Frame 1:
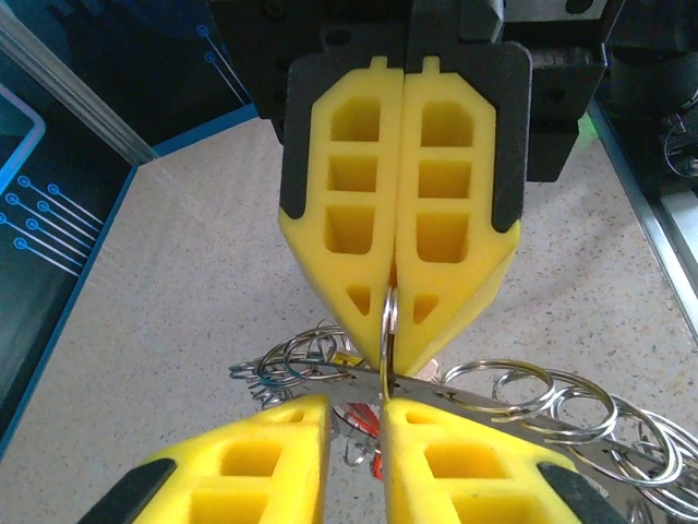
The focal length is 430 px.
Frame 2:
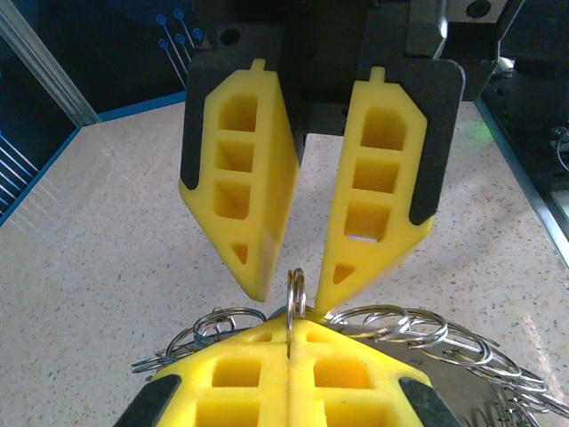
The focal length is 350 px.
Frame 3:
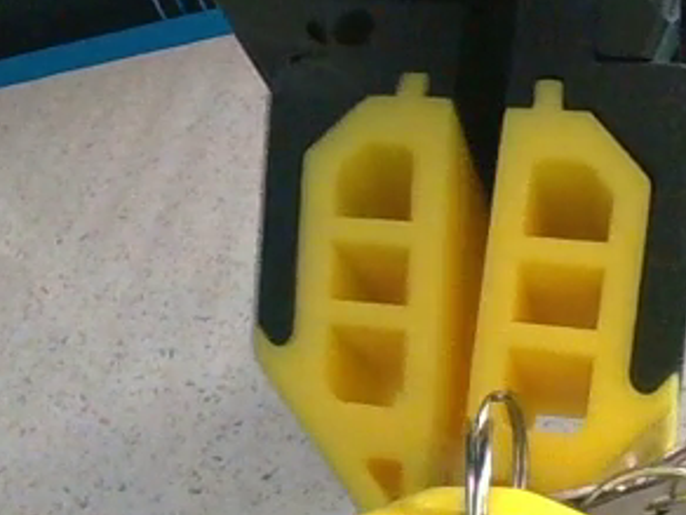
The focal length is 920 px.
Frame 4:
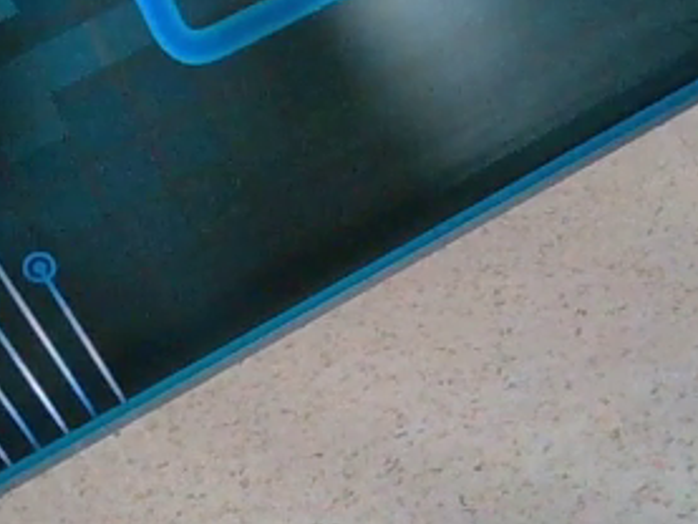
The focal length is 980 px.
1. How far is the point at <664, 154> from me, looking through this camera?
565 mm
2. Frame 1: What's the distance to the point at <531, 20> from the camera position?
105 mm
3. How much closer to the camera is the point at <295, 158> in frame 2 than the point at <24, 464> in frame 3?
313 mm
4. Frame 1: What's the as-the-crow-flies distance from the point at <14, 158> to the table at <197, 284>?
385 mm
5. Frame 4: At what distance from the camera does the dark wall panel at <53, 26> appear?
489 mm
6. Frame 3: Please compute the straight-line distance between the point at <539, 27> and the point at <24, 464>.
389 mm
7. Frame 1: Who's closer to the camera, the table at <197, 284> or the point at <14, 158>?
the table at <197, 284>
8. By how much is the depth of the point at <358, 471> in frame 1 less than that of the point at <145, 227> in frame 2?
120 mm
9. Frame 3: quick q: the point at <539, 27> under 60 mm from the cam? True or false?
false
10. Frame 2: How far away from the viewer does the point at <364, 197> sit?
87 mm
